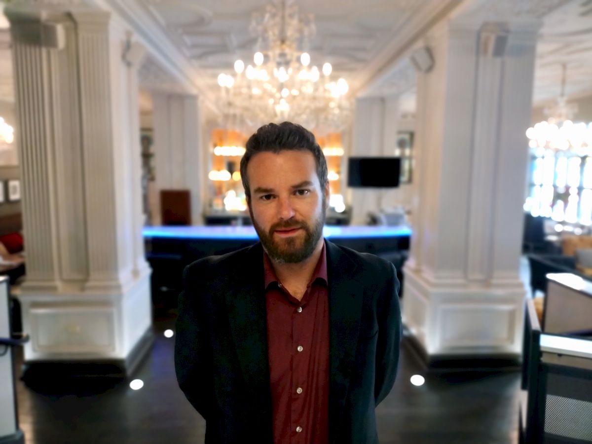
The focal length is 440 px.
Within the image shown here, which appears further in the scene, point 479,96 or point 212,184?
point 212,184

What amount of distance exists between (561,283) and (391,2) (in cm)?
325

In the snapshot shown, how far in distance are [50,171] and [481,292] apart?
14.1 ft

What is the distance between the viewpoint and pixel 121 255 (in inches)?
169

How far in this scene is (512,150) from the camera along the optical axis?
4250mm

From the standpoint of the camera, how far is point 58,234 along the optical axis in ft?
13.6

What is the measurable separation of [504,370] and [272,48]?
13.9ft

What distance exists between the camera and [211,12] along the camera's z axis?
4.89 m

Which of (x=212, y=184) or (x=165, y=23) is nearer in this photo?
(x=165, y=23)

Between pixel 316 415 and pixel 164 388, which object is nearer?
pixel 316 415

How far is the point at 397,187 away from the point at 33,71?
6.84 m

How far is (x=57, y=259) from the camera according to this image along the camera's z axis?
4176 millimetres

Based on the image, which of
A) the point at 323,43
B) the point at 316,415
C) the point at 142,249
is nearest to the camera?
the point at 316,415

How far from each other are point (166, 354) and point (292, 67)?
3.49 metres

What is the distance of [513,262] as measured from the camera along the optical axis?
438 centimetres

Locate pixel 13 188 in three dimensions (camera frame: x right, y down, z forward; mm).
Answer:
(-6126, -722, 9453)

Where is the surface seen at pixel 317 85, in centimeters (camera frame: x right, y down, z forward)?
(28, -176, 563)

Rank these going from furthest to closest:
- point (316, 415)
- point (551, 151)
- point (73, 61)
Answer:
point (551, 151)
point (73, 61)
point (316, 415)

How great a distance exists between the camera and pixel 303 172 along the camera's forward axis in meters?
1.24

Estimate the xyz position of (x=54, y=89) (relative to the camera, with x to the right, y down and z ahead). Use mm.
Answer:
(-2189, -1201, 3951)

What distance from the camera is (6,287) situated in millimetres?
3023

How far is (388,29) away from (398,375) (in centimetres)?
406

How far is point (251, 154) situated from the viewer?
127 centimetres
